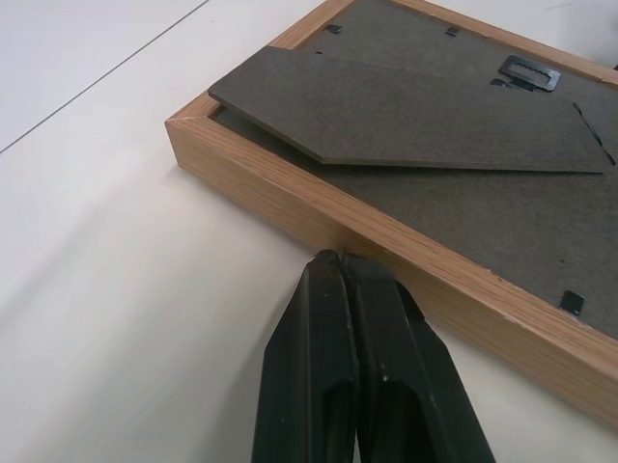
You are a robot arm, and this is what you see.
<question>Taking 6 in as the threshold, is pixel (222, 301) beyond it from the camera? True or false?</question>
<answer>false</answer>
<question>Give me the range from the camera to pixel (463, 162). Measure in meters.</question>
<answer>Maybe 0.105 m.</answer>
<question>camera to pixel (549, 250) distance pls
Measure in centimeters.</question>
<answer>About 9.8 cm.</answer>
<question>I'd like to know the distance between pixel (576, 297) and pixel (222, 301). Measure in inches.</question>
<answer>Roughly 3.6 in in a straight line.</answer>
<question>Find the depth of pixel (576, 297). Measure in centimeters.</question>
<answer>Depth: 9.0 cm.</answer>
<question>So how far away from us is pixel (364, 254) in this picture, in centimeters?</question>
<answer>Roughly 9.7 cm from the viewpoint.</answer>
